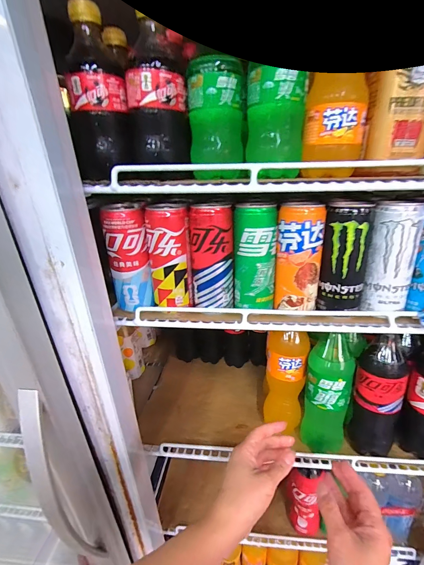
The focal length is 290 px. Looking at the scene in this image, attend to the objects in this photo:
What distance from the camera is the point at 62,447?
1.249 feet

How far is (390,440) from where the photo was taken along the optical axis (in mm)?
446

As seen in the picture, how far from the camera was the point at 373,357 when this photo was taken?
1.420 feet

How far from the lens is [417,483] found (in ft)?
1.71

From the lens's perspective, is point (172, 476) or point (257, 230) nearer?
point (257, 230)

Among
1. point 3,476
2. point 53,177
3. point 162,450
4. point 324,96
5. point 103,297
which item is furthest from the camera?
point 3,476

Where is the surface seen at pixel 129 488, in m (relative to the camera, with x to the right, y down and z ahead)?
(-0.140, 0.349, 0.467)

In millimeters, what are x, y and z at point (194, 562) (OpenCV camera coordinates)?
(-17, 271, 259)

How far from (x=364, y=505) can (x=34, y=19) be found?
1.872 ft

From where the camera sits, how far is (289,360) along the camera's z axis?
46.7cm

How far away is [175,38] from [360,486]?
578 mm

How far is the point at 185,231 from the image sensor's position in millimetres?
373

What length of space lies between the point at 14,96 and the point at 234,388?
60.4cm

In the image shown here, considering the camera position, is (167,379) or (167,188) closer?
(167,188)

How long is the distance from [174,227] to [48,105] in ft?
0.53

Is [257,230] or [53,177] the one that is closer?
[53,177]

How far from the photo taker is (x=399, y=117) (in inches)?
11.24

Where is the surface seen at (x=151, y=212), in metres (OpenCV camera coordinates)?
(-0.075, -0.086, 0.368)

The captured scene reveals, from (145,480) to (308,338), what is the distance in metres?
0.39

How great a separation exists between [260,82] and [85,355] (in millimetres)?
356

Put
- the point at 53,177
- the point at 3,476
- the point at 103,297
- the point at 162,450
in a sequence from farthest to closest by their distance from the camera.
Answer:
1. the point at 3,476
2. the point at 162,450
3. the point at 103,297
4. the point at 53,177

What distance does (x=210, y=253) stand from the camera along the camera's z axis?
14.47 inches

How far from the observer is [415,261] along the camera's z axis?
1.141ft
